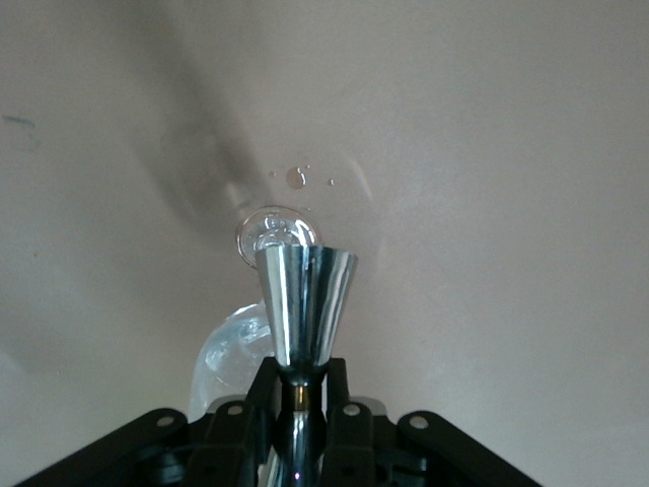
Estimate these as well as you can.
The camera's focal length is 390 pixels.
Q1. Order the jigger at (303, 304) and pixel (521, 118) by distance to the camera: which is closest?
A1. jigger at (303, 304)

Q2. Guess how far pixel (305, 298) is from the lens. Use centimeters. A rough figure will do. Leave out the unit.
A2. 14

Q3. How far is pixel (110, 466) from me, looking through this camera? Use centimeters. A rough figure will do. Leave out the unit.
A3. 9

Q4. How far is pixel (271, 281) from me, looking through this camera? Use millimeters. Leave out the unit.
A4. 147

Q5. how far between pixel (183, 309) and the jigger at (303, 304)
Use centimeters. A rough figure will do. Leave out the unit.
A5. 28

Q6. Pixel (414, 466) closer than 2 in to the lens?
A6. Nope

